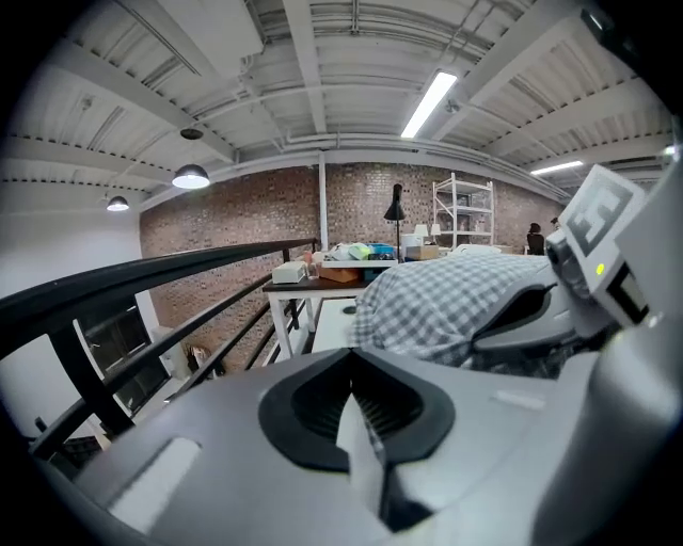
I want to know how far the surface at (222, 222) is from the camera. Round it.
287 cm

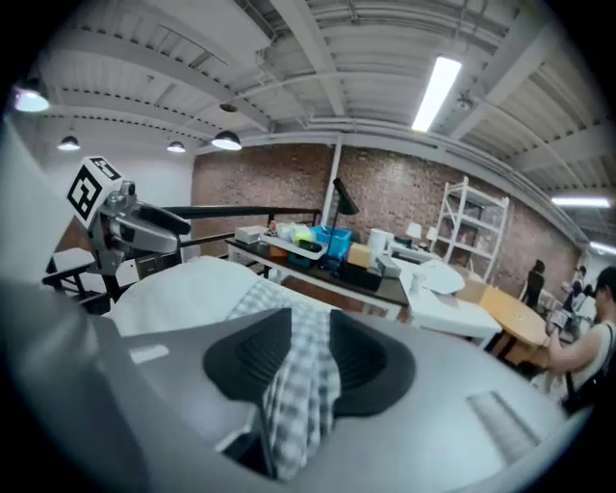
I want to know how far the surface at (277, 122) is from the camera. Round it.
303 cm

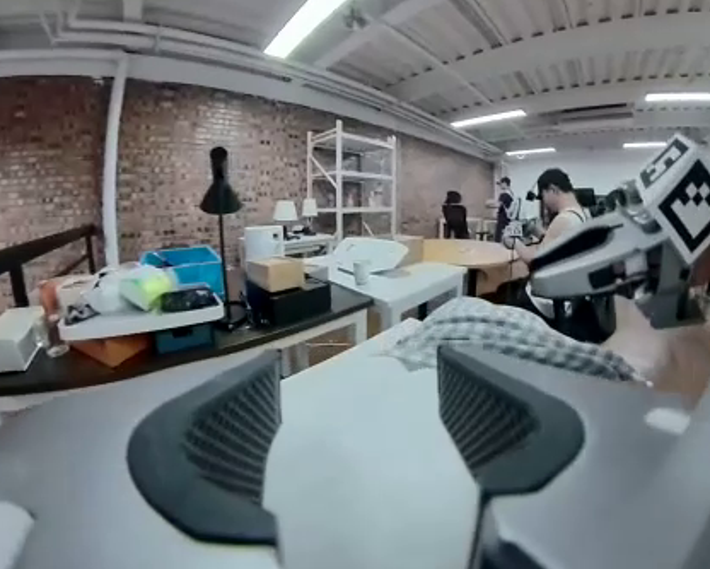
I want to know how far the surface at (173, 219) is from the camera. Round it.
219 cm

